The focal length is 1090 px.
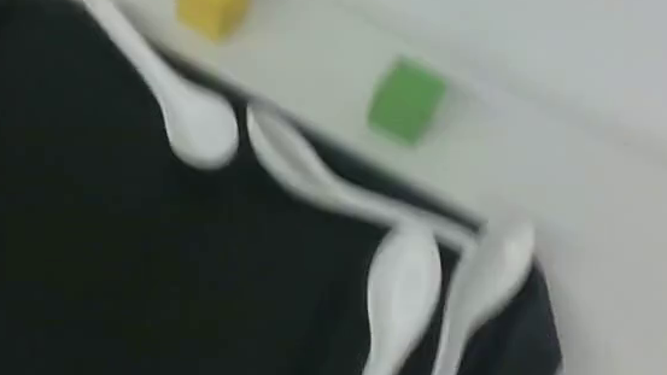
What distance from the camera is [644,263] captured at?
64.1 centimetres

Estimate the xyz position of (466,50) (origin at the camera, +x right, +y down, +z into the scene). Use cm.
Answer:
(8.4, -8.8, 71.1)

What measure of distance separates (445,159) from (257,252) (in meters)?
0.14

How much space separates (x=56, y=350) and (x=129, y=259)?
65 mm

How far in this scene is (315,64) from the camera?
2.253 ft

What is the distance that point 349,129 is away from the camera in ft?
2.17

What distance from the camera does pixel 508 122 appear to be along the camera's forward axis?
685 millimetres

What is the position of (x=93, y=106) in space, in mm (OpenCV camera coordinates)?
(-139, -47, 629)

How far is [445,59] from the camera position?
2.325 feet

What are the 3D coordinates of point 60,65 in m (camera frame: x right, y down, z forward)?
(-0.162, -0.073, 0.643)

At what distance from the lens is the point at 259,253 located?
59.1 centimetres

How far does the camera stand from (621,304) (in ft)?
2.04

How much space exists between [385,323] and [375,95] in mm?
149

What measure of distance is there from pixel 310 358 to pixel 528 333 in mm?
119

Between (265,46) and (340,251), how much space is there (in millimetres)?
159

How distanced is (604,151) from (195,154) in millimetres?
253

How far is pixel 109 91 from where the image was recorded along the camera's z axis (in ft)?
2.09

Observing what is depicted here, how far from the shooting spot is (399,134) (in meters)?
0.66
